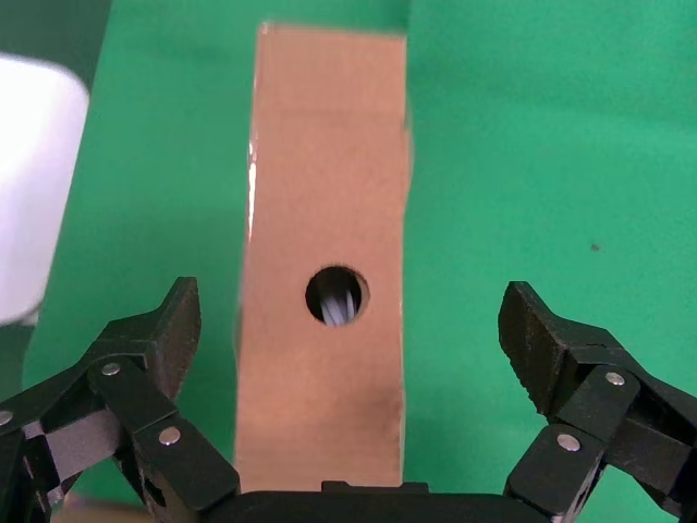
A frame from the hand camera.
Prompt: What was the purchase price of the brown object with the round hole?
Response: The photo cannot show that.

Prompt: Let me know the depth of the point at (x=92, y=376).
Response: around 9.7 cm

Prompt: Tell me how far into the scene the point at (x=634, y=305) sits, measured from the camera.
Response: around 39.4 cm

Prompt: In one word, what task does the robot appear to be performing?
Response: Grasping

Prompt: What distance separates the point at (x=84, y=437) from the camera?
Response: around 9.3 cm

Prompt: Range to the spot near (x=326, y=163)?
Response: around 15.2 cm

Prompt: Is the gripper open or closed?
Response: It is open.

